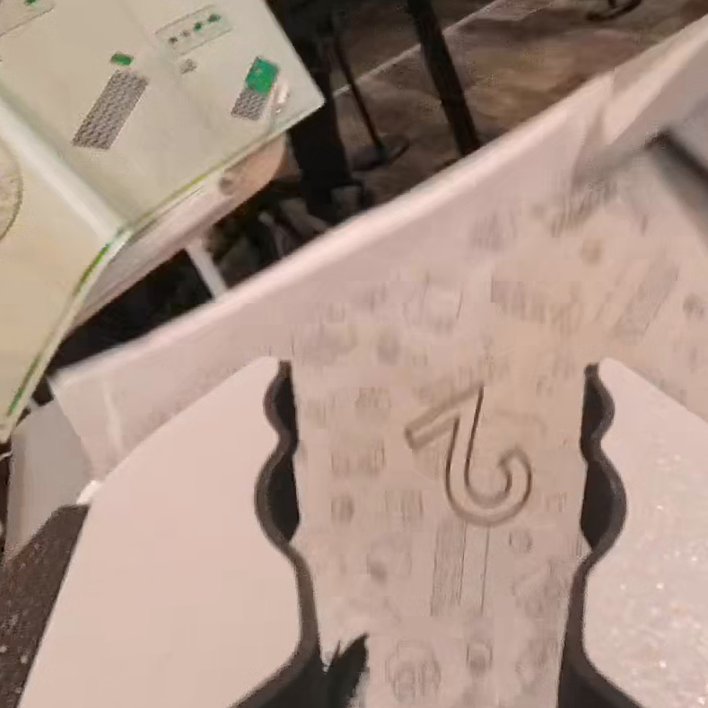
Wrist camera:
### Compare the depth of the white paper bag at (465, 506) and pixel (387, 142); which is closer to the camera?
The white paper bag at (465, 506)

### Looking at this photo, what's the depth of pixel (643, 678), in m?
0.065 m

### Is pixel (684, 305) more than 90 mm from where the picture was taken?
Yep

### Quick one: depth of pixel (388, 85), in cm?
383.0 cm

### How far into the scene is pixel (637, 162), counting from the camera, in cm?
22.6 cm

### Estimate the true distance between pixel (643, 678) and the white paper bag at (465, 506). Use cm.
14.4 cm

